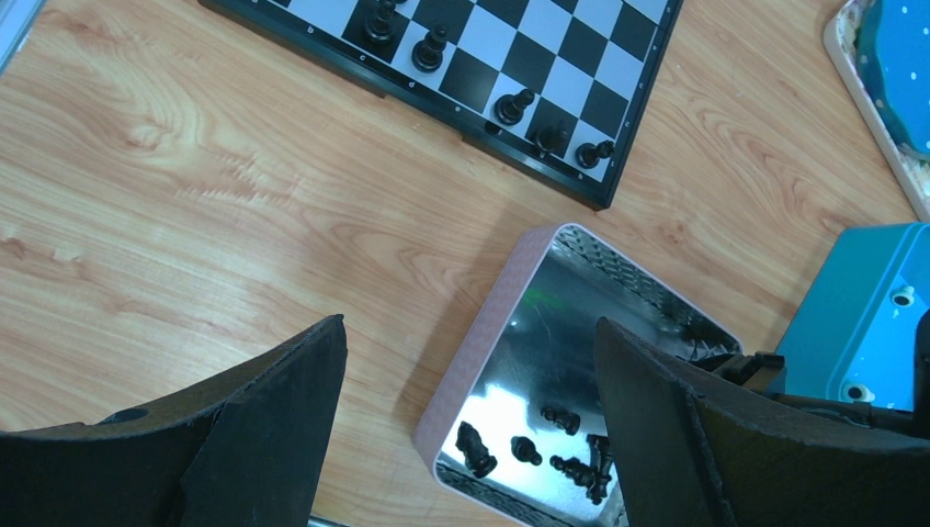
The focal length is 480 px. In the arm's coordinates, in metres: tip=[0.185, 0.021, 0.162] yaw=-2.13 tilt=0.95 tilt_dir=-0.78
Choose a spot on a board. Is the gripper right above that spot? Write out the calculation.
Board: at (576, 49)
Going straight down, the gripper lands at: (393, 301)
Error right in the image ~ 0.118 m
Error up in the image ~ 0.174 m
Image right, in the arm's axes = (cos(yaw), sin(yaw)) = (cos(-2.13), sin(-2.13)) = (-0.531, -0.848)
Image up, in the arm's axes = (-sin(yaw), cos(yaw)) = (0.848, -0.531)
Move = error right * image right + error up * image up = 0.118 * (-0.531, -0.848) + 0.174 * (0.848, -0.531) = (0.085, -0.192) m
New position = tip + move = (0.185, 0.021) + (0.085, -0.192) = (0.270, -0.171) m
Length of the move = sqrt(0.085**2 + (-0.192)**2) = 0.210 m
Lined up (within 0.02 m)? 0.210 >= 0.02, so no
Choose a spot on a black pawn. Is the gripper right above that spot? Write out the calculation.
Black pawn: at (511, 104)
Going straight down, the gripper lands at: (393, 301)
Error right in the image ~ 0.066 m
Error up in the image ~ 0.125 m
Image right, in the arm's axes = (cos(yaw), sin(yaw)) = (cos(-2.13), sin(-2.13)) = (-0.531, -0.848)
Image up, in the arm's axes = (-sin(yaw), cos(yaw)) = (0.848, -0.531)
Move = error right * image right + error up * image up = 0.066 * (-0.531, -0.848) + 0.125 * (0.848, -0.531) = (0.071, -0.122) m
New position = tip + move = (0.185, 0.021) + (0.071, -0.122) = (0.256, -0.101) m
Length of the move = sqrt(0.071**2 + (-0.122)**2) = 0.141 m
Lined up (within 0.02 m)? 0.141 >= 0.02, so no
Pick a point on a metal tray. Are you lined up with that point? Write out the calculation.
Metal tray: at (569, 282)
Going straight down, the gripper lands at: (393, 301)
Error right in the image ~ 0.124 m
Error up in the image ~ 0.014 m
Image right, in the arm's axes = (cos(yaw), sin(yaw)) = (cos(-2.13), sin(-2.13)) = (-0.531, -0.848)
Image up, in the arm's axes = (-sin(yaw), cos(yaw)) = (0.848, -0.531)
Move = error right * image right + error up * image up = 0.124 * (-0.531, -0.848) + 0.014 * (0.848, -0.531) = (-0.054, -0.113) m
New position = tip + move = (0.185, 0.021) + (-0.054, -0.113) = (0.131, -0.092) m
Length of the move = sqrt((-0.054)**2 + (-0.113)**2) = 0.125 m
Lined up (within 0.02 m)? 0.125 >= 0.02, so no
